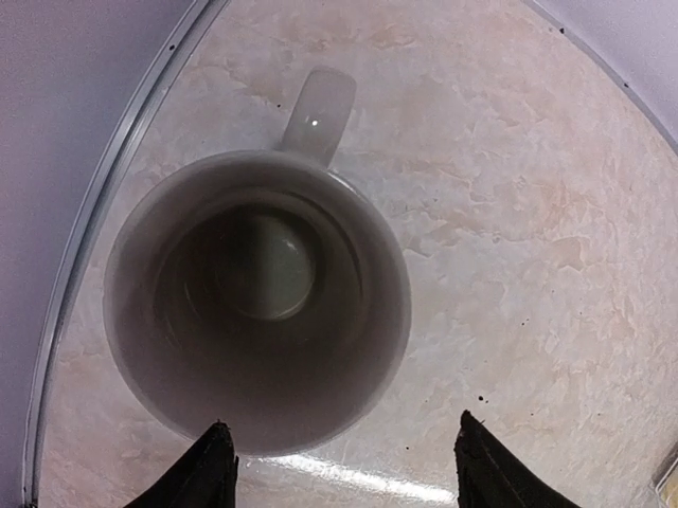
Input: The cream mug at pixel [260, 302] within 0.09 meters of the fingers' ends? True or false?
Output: false
